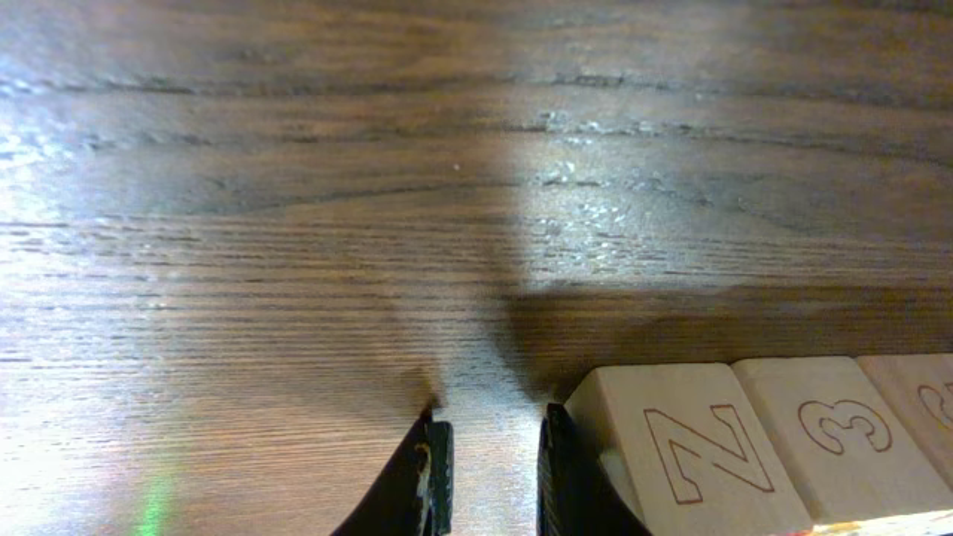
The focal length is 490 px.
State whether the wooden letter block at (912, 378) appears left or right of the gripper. Going by the photo, right.
